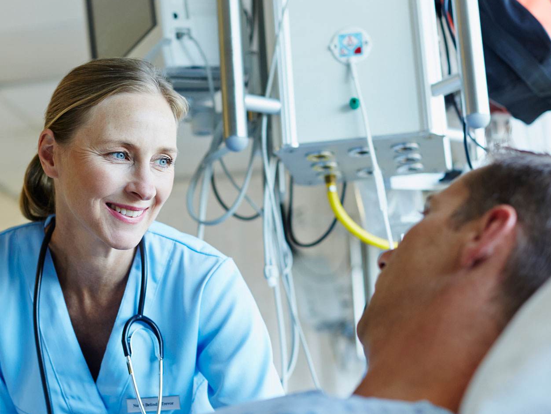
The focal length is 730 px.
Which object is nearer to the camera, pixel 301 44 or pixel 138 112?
pixel 138 112

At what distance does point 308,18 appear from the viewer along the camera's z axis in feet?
4.88

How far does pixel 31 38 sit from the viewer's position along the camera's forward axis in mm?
2916

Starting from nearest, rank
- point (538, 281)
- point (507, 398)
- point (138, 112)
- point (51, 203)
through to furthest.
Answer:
point (507, 398) < point (538, 281) < point (138, 112) < point (51, 203)

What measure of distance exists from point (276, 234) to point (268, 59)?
0.39m

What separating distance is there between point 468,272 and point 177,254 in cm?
66

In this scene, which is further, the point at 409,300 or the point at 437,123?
the point at 437,123

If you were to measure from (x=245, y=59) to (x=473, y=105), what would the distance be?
712 mm

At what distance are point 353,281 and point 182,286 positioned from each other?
90.1 inches

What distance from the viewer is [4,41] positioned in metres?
2.91

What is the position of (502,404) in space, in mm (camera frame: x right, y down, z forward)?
(157, 136, 520)

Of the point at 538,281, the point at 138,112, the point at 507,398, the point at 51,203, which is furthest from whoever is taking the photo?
the point at 51,203

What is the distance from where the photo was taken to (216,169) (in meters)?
4.54

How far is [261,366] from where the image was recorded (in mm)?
1176

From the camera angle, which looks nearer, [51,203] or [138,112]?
[138,112]

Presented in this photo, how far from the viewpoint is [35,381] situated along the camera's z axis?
1.18m

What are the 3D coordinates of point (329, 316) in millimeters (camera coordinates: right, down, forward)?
(275, 564, 3788)

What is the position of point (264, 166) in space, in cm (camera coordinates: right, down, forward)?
(-2, -8, 154)

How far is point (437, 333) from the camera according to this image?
70 centimetres

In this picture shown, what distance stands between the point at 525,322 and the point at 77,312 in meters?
0.87

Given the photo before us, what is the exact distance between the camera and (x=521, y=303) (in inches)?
27.2

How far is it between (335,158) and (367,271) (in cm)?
202

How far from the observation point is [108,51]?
214 cm
